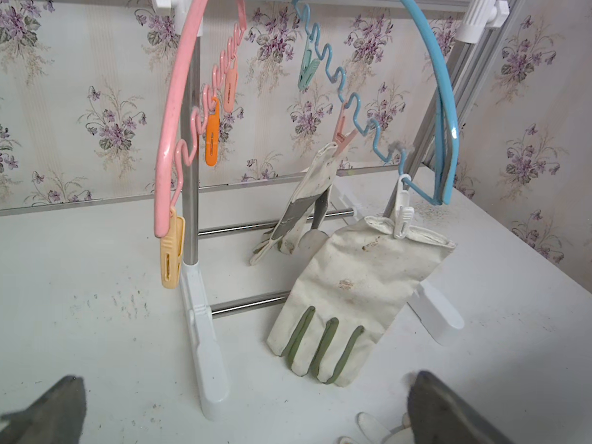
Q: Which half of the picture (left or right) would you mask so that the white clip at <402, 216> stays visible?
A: left
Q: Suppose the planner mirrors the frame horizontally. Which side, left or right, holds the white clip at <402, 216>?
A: left
